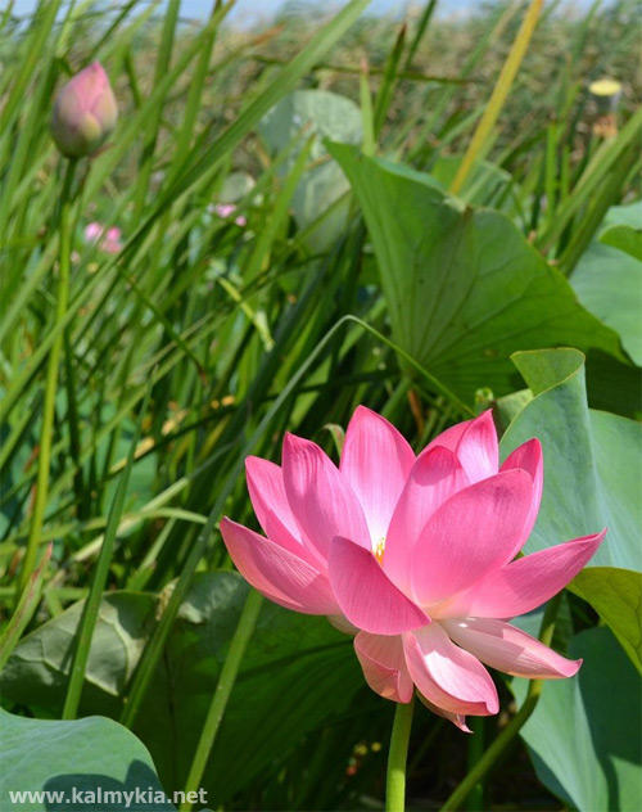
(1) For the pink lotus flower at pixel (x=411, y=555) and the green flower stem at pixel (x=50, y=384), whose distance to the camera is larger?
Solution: the green flower stem
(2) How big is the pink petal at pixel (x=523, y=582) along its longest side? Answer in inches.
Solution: 3.9 inches
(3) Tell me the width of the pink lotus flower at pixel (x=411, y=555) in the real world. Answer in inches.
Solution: 8.1 inches
